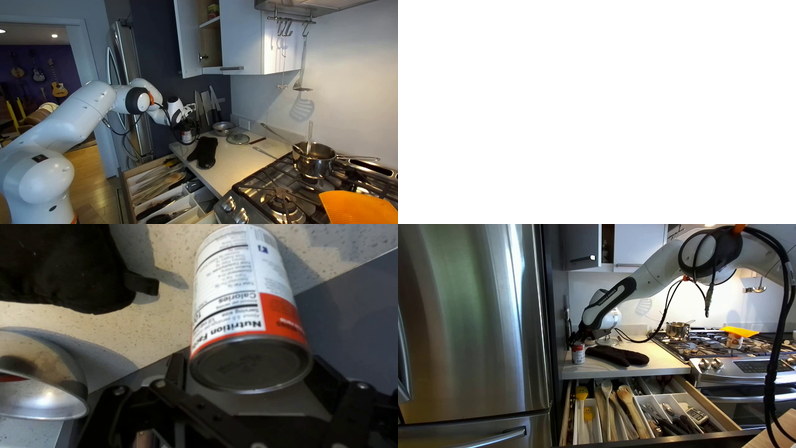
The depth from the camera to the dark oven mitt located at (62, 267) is 6.4in.
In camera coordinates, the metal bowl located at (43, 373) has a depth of 10.0in.
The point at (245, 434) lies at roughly 2.9in from the camera.
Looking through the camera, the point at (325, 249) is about 7.8in away.
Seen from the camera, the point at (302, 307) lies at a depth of 9.0in.
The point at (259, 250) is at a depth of 6.1in.
